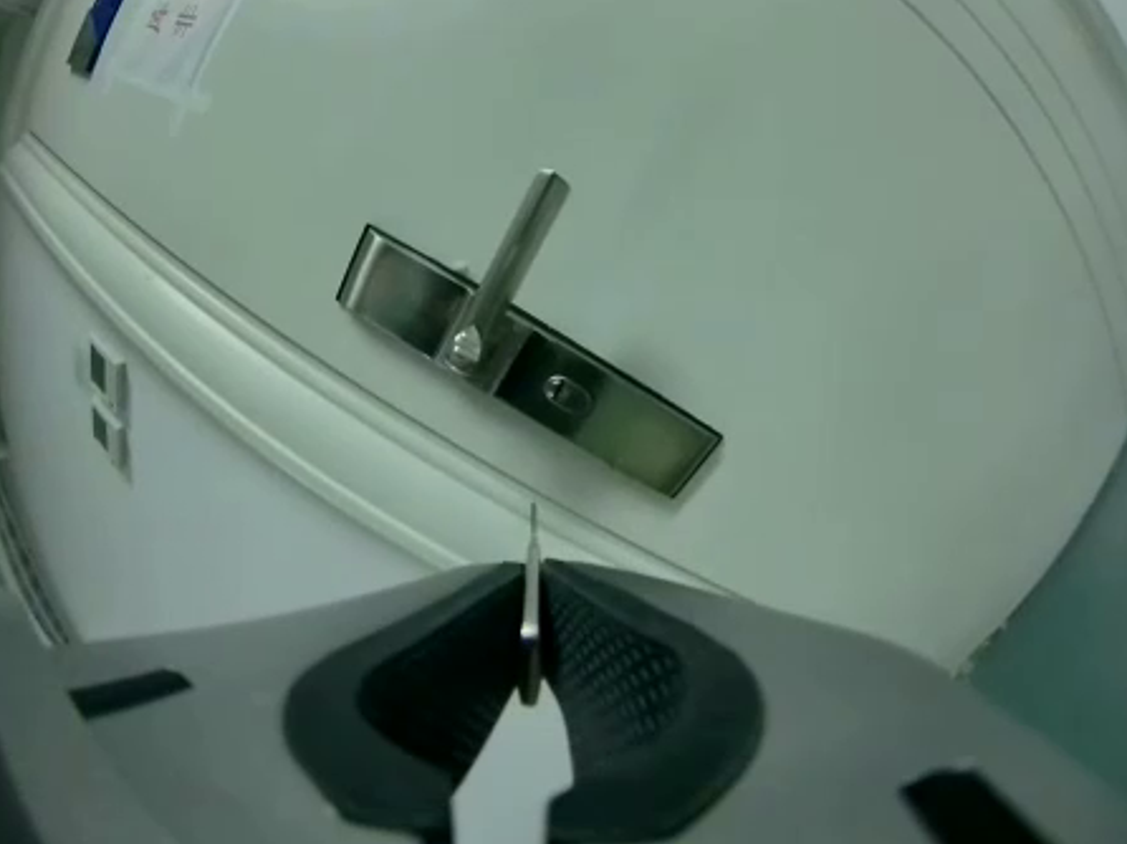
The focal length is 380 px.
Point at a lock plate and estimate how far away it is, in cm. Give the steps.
Position in the image: (536, 370)
Edge pixels: (503, 402), (547, 326)
Span in pixels = sqrt((547 - 503)^2 + (402 - 326)^2) = 88 px
Physical span: about 6.8 cm
Depth = focal length * physical span / span in pixels = 380 * 6.8 / 88 = 29.4 cm
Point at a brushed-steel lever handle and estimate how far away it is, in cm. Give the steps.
Position in the image: (468, 342)
Edge pixels: (455, 370), (554, 172)
Span in pixels = sqrt((554 - 455)^2 + (370 - 172)^2) = 221 px
Physical span: about 13.3 cm
Depth = focal length * physical span / span in pixels = 380 * 13.3 / 221 = 22.9 cm
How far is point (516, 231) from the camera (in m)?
0.208
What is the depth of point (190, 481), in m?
0.387
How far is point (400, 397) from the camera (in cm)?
31.4
